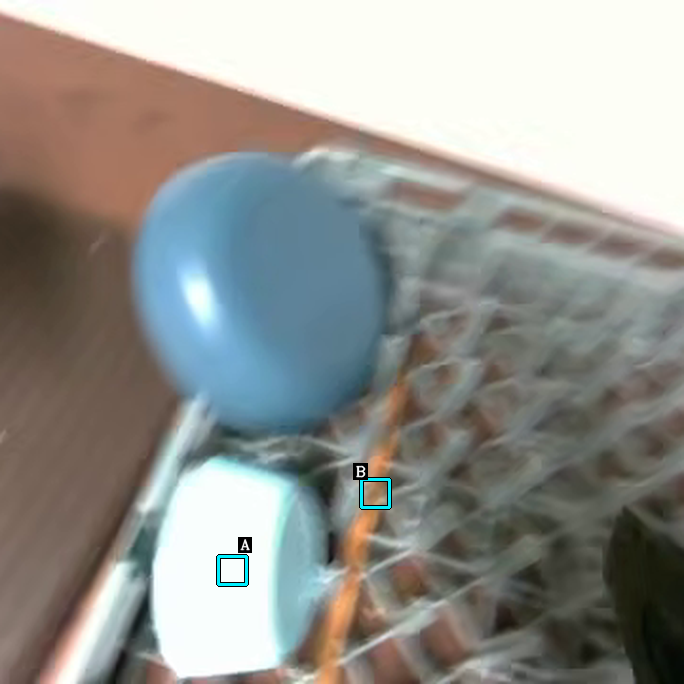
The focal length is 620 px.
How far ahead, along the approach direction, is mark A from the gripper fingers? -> 5.9 inches
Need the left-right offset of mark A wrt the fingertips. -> 1.1 inches to the left
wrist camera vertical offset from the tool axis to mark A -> 5.9 inches down
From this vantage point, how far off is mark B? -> 17.0 inches
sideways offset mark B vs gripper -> 2.2 inches to the right
